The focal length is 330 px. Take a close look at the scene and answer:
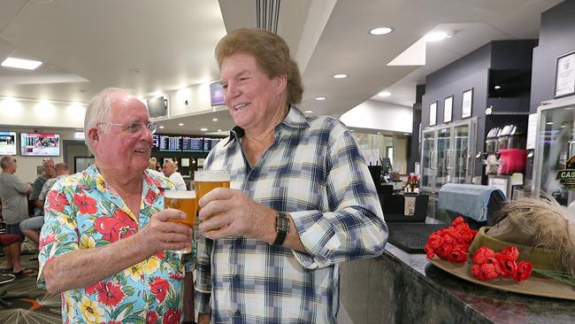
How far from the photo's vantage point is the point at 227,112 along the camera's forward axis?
7363 millimetres

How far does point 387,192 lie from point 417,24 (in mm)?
1542

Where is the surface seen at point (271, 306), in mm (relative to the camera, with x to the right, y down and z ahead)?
(-53, 468, 1078)

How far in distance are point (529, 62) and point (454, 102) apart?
1.51 metres

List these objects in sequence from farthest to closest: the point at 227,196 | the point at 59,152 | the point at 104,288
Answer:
the point at 59,152
the point at 104,288
the point at 227,196

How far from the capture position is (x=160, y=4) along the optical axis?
3.77 meters

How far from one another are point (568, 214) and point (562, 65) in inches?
157

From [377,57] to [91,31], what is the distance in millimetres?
3773

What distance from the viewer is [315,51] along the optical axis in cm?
379

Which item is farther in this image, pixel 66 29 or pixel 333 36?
pixel 66 29

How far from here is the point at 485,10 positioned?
280 centimetres

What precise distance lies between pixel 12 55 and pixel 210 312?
6821 millimetres

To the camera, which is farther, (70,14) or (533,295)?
(70,14)

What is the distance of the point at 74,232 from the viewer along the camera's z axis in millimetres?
1211

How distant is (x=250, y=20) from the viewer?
13.0 ft

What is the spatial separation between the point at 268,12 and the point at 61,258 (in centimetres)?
341

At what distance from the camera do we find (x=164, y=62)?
236 inches

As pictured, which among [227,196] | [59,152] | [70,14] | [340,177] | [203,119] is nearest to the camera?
[227,196]

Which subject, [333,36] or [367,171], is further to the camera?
[333,36]

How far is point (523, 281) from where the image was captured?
1.15 meters

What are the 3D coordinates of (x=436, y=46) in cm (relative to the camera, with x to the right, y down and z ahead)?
(283, -219, 632)

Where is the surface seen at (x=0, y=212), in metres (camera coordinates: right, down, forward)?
(-5.21, 0.92, 6.05)

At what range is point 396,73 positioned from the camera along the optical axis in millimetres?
4844
